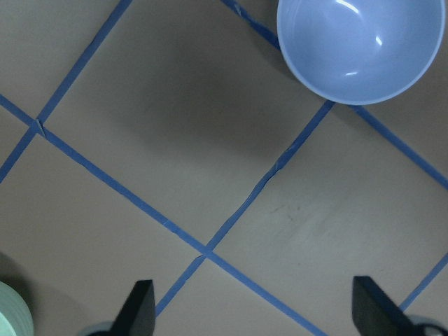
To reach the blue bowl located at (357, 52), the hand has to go right.
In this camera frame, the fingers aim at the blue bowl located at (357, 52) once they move up.
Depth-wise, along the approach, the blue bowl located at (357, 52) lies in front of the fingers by 0.188 m.
